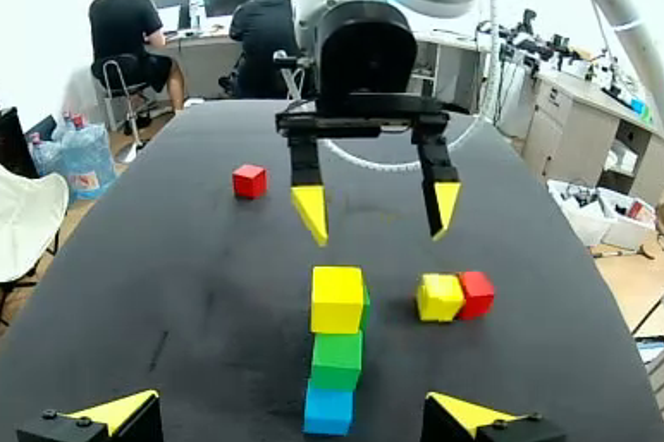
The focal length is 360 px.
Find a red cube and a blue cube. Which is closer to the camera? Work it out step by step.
Red cube: pixel (477, 288), depth ≈ 29.2 cm
Blue cube: pixel (329, 408), depth ≈ 21.9 cm
Comparison: 21.9 < 29.2
Closer to the camera: blue cube
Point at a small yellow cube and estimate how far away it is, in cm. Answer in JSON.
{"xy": [439, 296], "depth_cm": 28.7}
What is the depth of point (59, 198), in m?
1.129
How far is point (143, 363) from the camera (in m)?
0.276
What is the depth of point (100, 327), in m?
0.302
